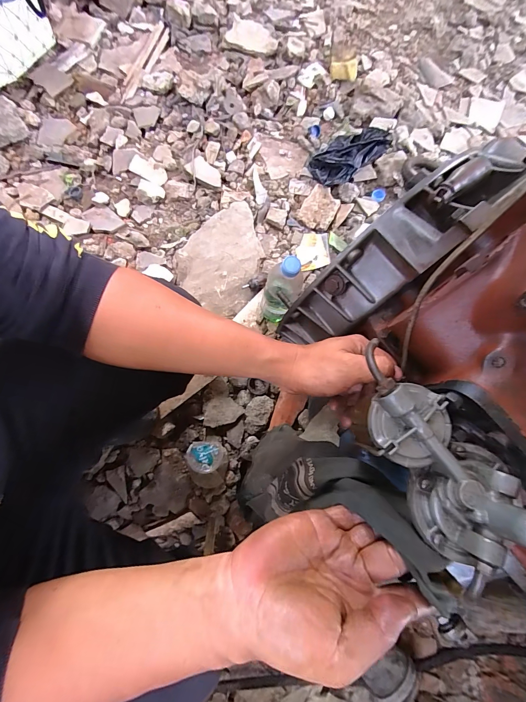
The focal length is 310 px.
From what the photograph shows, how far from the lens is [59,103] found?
850 millimetres

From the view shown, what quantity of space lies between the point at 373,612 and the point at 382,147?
90.1cm

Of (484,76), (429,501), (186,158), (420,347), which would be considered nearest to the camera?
(429,501)

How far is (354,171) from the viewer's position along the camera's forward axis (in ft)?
2.627

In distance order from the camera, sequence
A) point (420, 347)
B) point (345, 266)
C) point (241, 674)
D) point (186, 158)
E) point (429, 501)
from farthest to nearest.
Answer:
point (186, 158) > point (241, 674) > point (345, 266) > point (420, 347) > point (429, 501)

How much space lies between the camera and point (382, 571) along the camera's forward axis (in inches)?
8.47

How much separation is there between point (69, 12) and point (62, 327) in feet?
3.908

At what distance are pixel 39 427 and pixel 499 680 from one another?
83.8 cm

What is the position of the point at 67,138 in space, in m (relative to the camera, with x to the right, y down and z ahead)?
(-0.526, -0.571, 0.831)

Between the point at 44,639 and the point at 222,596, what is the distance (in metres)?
0.119

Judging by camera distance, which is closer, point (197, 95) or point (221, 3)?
point (197, 95)

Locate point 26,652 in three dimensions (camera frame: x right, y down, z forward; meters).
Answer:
(-0.151, 0.192, 0.197)

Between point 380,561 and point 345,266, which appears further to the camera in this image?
point 345,266

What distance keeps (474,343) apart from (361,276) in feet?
0.466

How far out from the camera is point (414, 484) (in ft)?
0.710

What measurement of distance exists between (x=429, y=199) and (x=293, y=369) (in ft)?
0.677

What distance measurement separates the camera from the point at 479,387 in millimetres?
228

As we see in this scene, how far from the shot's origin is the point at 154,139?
85.2 centimetres

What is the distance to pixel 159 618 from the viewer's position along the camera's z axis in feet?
0.658

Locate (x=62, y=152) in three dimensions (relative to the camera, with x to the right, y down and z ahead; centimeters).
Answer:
(-52.5, -51.8, 80.9)

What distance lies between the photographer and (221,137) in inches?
33.86

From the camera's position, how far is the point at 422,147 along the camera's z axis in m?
0.861

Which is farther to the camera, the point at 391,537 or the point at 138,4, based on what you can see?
the point at 138,4
